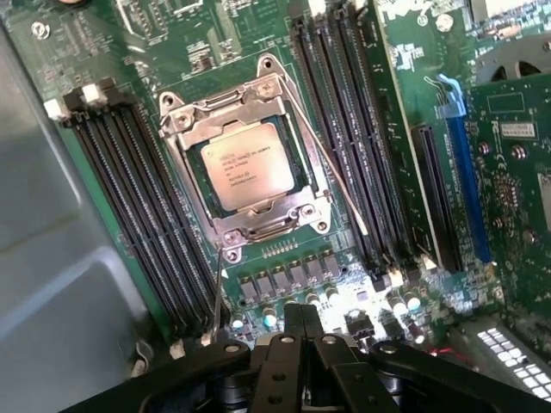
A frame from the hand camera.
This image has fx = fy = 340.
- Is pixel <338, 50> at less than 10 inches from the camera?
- yes
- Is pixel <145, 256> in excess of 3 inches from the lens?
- yes
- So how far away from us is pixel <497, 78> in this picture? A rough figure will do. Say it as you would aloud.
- six inches
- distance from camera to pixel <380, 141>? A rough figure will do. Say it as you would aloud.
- seven inches
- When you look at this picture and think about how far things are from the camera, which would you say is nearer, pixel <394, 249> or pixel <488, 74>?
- pixel <488, 74>
